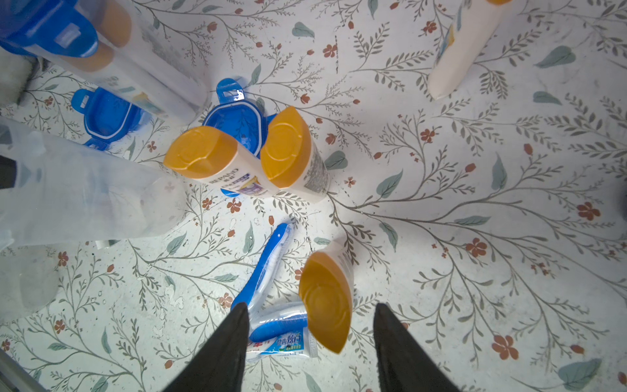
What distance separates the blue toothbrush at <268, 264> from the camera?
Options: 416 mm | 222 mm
222 mm
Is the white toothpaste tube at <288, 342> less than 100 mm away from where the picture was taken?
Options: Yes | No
No
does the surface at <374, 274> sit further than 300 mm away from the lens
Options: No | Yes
No
